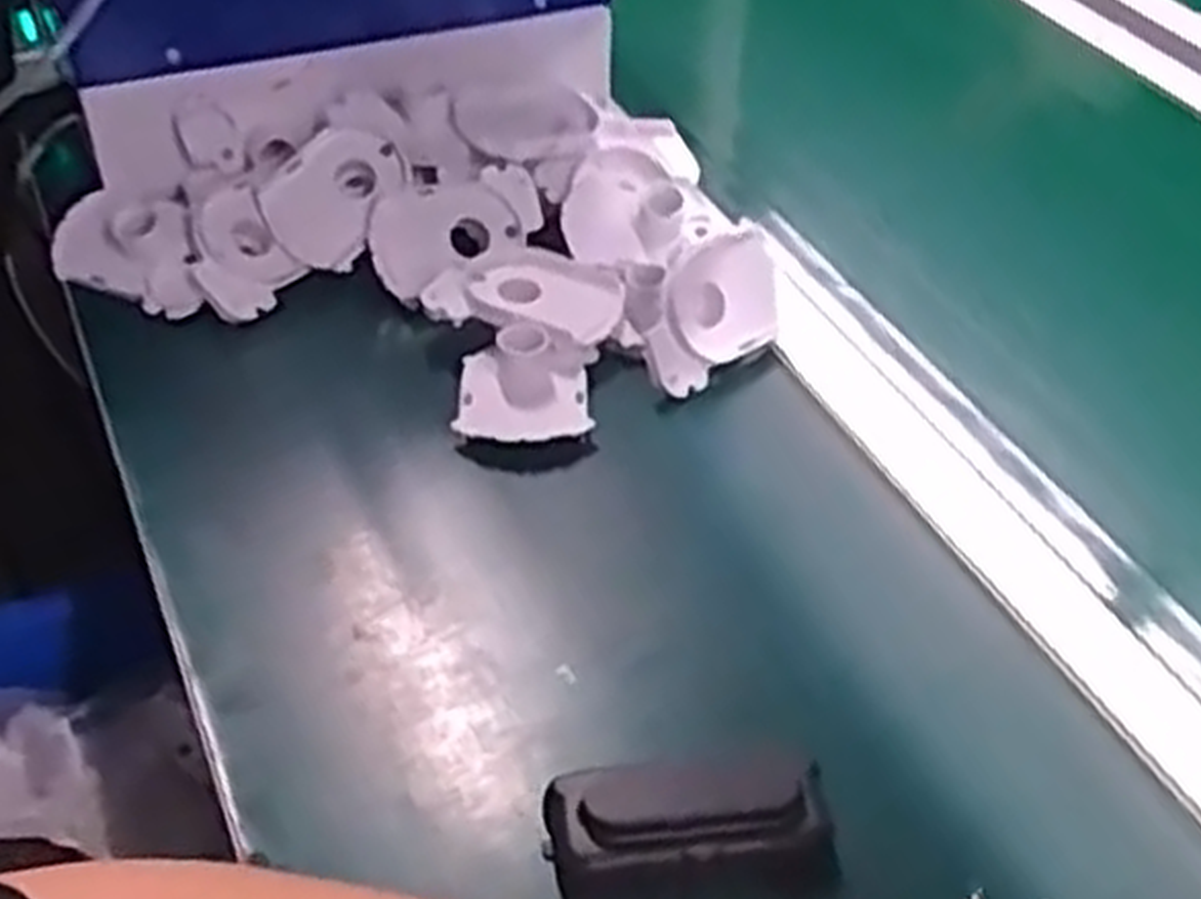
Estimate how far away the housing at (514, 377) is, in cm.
71.5
